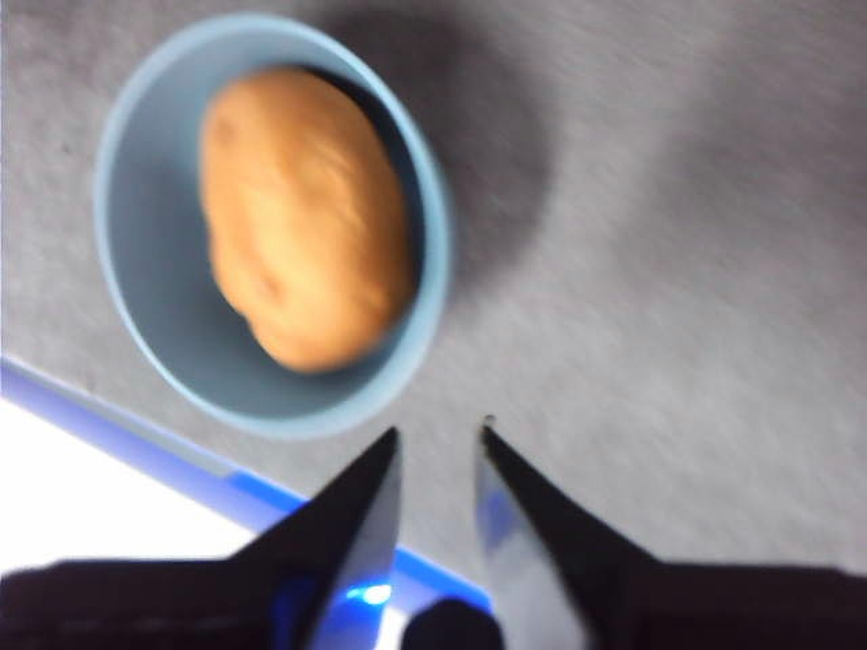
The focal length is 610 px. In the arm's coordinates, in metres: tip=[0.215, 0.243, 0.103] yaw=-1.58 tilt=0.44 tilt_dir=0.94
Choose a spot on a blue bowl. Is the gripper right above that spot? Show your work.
Blue bowl: at (179, 318)
Where the gripper would land: (531, 368)
Error right in the image: about -0.119 m
Error up in the image: about 0.015 m
Image right, in the arm's axes = (cos(yaw), sin(yaw)) = (cos(-1.58), sin(-1.58)) = (-0.009, -1.000)
Image up, in the arm's axes = (-sin(yaw), cos(yaw)) = (1.000, -0.009)
Move = error right * image right + error up * image up = -0.119 * (-0.009, -1.000) + 0.015 * (1.000, -0.009) = (0.016, 0.119) m
New position = tip + move = (0.215, 0.243) + (0.016, 0.119) = (0.231, 0.362) m
Length of the move = sqrt(0.016^2 + 0.119^2) = 0.120 m
Lined up (within 0.02 m)? 0.120 >= 0.02, so no
